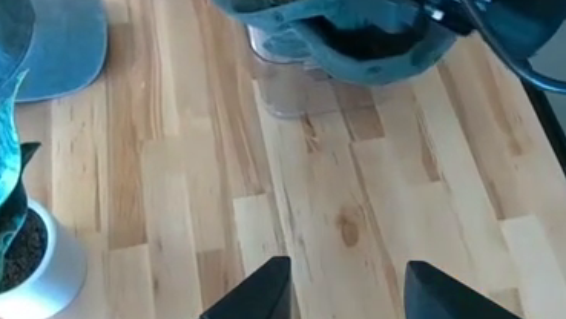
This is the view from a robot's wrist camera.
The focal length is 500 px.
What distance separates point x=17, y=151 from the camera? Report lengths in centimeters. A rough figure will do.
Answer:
31
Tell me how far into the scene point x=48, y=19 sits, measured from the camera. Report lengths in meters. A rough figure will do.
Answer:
0.58
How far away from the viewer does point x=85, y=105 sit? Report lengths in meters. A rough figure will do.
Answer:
0.57
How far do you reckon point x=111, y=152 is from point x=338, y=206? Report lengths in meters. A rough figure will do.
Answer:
0.25
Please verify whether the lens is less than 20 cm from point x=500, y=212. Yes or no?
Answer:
No.
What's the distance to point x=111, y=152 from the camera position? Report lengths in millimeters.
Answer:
543
